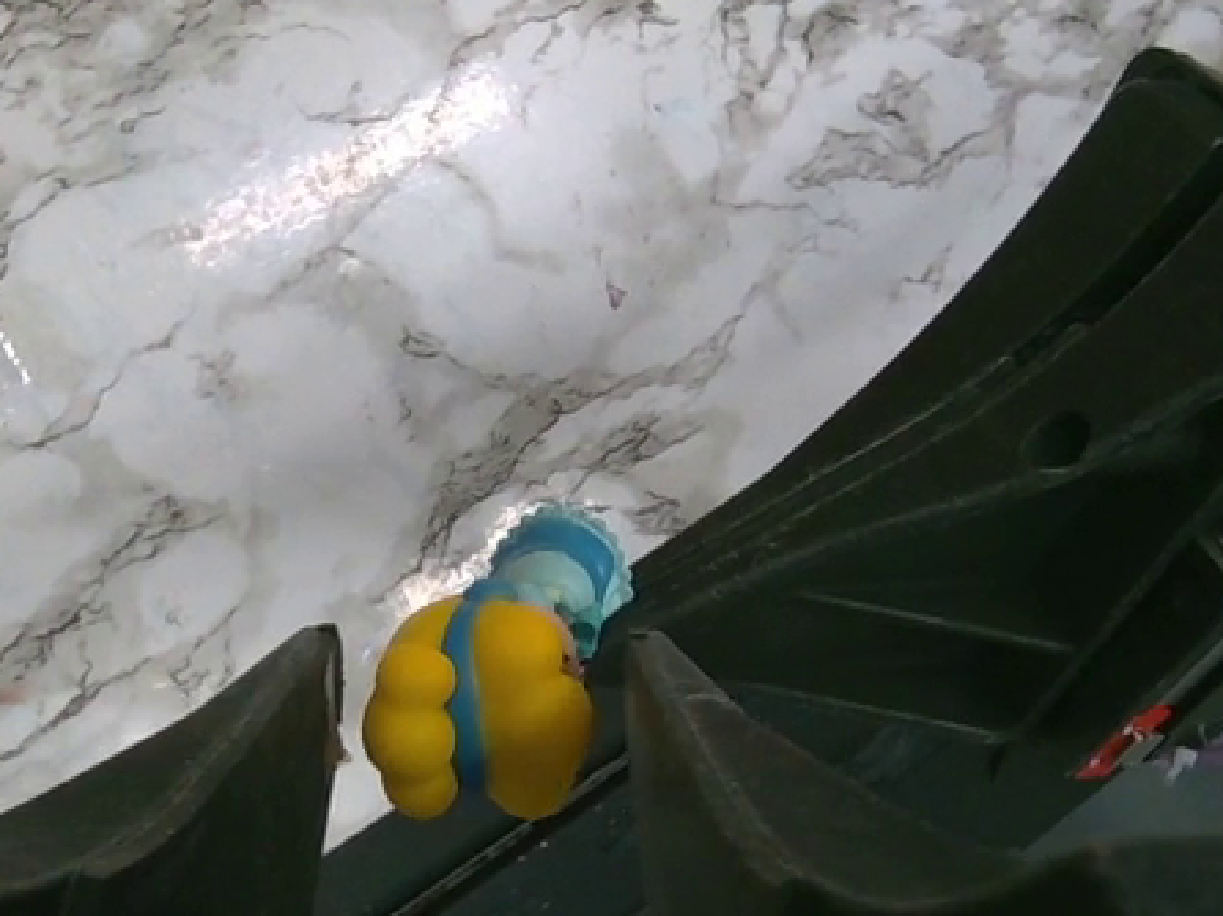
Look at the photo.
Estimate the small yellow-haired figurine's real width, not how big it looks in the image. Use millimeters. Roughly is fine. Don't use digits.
Twenty-five millimetres.
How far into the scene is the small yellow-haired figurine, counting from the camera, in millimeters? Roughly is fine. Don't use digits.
One hundred thirty-five millimetres.
